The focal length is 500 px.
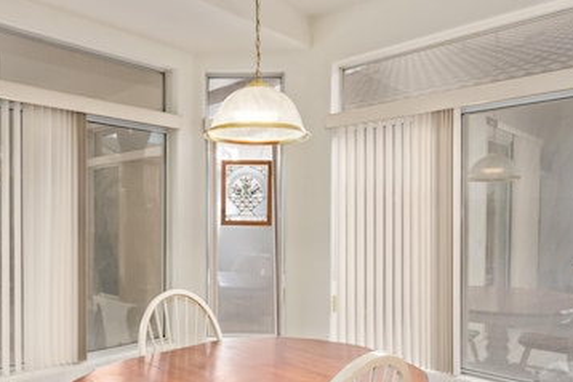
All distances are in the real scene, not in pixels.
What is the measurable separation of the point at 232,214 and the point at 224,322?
772 millimetres

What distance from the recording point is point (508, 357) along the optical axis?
286 centimetres

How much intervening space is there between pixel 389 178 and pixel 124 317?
1.90 metres

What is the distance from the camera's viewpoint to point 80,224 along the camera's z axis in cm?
282

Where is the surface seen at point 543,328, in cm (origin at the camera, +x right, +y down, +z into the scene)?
(128, 72, 279)

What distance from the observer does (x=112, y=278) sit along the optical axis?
10.1 ft

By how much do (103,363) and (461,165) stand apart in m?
2.39

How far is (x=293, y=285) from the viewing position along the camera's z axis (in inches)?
137

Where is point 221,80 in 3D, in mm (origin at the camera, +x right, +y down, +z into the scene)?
(-478, -779, 3595)

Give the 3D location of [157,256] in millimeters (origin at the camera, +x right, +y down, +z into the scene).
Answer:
(-893, 453, 3334)

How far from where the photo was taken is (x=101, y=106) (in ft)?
9.43

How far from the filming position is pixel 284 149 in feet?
11.7

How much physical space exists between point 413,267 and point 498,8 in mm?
1451

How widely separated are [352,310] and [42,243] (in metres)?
1.98

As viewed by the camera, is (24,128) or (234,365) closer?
(234,365)

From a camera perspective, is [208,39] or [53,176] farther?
[208,39]

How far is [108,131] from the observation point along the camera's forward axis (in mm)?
3063

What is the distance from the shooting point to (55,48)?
281 cm

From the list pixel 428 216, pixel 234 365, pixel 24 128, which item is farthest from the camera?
pixel 428 216

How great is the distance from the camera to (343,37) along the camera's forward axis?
3444mm

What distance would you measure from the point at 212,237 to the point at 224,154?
59cm

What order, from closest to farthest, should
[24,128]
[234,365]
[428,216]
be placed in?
[234,365] → [24,128] → [428,216]
